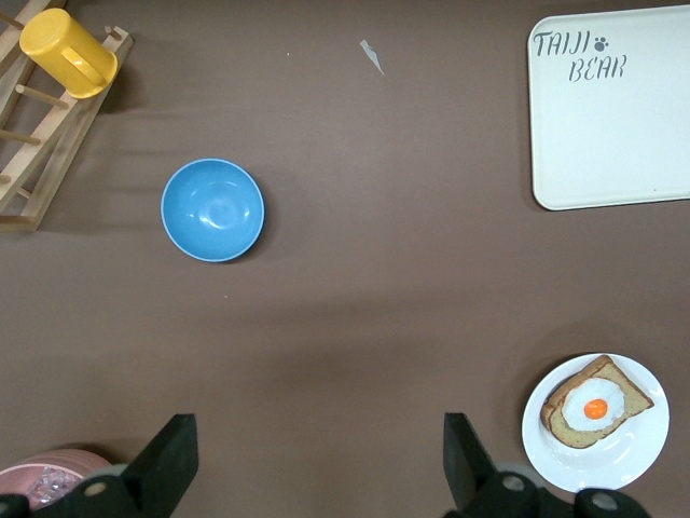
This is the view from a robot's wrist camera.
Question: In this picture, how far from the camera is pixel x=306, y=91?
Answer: 581 mm

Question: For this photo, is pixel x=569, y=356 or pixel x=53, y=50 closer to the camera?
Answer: Pixel x=53, y=50

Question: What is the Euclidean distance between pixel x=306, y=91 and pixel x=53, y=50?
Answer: 295 mm

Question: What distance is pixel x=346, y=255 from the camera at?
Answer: 611 mm

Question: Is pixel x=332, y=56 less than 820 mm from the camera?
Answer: Yes

